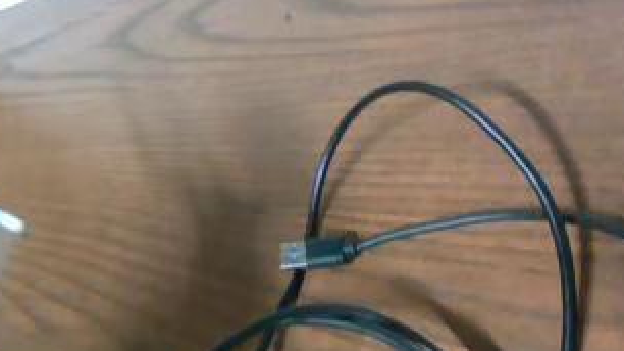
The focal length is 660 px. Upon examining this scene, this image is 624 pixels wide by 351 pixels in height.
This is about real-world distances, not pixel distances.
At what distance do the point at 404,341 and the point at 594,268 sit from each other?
7.3cm

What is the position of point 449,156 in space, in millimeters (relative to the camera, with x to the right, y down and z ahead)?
(59, -8, 303)

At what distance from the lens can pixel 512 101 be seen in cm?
30.2

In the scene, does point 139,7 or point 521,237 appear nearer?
point 521,237

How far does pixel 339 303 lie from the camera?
0.293m

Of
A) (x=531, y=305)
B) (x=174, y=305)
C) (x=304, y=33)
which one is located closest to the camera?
(x=531, y=305)

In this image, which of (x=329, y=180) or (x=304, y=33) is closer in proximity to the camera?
(x=329, y=180)

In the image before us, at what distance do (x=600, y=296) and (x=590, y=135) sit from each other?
2.64 inches

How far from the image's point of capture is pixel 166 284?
0.358 metres

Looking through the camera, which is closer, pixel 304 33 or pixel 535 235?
pixel 535 235

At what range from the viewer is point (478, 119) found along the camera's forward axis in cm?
29.2

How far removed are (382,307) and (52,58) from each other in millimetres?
443

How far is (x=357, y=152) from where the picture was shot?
333 millimetres

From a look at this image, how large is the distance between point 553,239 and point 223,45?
0.869 feet

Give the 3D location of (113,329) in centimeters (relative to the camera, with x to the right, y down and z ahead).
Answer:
(-11.3, 8.8, 36.1)

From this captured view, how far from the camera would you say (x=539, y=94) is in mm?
296

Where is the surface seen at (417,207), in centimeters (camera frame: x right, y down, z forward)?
(4.5, 1.4, 29.9)

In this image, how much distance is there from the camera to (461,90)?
31.9 centimetres

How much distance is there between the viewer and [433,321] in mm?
266

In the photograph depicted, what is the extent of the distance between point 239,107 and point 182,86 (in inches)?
2.58

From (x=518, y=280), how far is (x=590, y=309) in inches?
1.07

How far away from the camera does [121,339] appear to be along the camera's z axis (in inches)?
13.95

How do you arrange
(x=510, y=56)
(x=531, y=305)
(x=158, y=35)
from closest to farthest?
1. (x=531, y=305)
2. (x=510, y=56)
3. (x=158, y=35)
